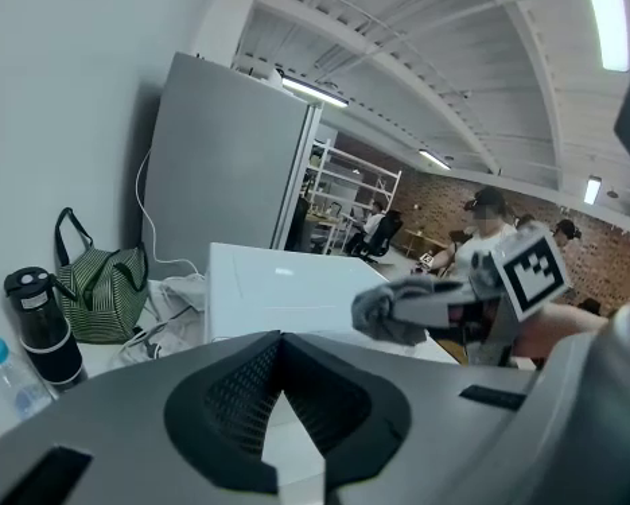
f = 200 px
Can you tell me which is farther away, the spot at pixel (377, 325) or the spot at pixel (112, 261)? The spot at pixel (112, 261)
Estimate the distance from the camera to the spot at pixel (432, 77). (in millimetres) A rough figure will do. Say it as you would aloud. One thousand eight hundred thirty-nine millimetres
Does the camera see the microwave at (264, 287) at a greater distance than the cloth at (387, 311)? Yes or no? Yes
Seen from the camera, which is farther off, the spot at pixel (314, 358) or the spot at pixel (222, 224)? The spot at pixel (222, 224)
